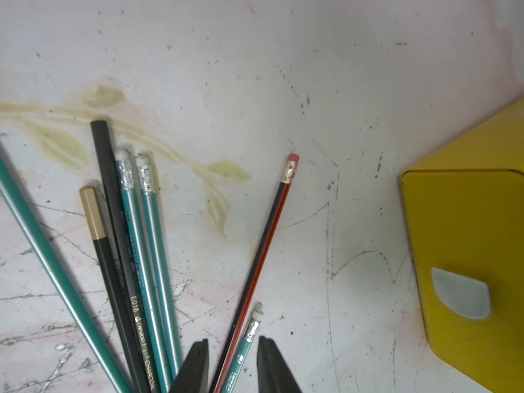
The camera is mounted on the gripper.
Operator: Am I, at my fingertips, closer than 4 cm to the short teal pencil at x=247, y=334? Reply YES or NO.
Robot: NO
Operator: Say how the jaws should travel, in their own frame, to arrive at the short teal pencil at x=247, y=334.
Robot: right by 1.1 cm, down by 5.6 cm and forward by 5.4 cm
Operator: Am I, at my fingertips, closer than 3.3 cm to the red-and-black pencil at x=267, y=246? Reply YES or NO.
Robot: NO
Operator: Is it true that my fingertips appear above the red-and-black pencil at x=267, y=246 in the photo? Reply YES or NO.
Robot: NO
